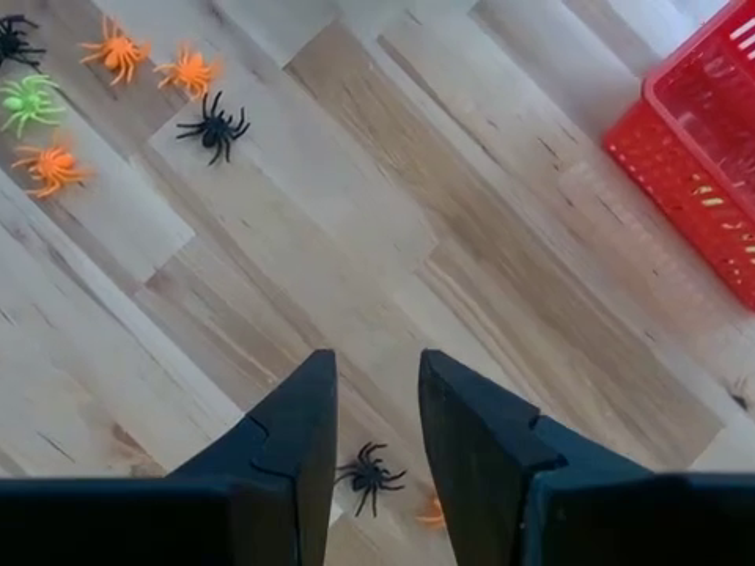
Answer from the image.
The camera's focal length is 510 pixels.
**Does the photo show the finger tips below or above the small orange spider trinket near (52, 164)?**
below

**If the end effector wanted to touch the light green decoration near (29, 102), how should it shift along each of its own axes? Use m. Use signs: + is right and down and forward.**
(-0.160, -0.052, 0.164)

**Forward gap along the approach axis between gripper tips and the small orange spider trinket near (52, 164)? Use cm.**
15.2

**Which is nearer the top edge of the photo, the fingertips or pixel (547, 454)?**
the fingertips

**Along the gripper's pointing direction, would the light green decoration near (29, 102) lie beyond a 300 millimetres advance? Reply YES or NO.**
NO

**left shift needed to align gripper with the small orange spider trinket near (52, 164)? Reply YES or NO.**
YES

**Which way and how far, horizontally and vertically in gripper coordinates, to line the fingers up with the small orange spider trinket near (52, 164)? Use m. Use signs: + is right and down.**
(-0.148, -0.025)

